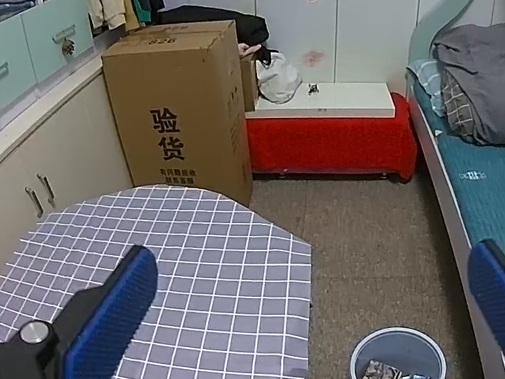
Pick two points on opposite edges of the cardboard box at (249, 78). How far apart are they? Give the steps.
Actual size ≈ 25.2 cm
Endpoints: (247, 57), (252, 110)
Apparent size = sqrt((252 - 247)^2 + (110 - 57)^2) = 53 px
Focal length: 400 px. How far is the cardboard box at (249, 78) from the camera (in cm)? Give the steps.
Depth = focal length * actual size / apparent size = 400 * 25.2 / 53 = 190.2 cm
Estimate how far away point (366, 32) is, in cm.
197.9
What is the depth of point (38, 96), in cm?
111.4
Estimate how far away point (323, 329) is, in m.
1.28
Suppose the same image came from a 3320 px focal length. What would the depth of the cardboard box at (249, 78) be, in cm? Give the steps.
Depth = focal length * actual size / apparent size = 3320 * 25.2 / 53 = 1578.6 cm
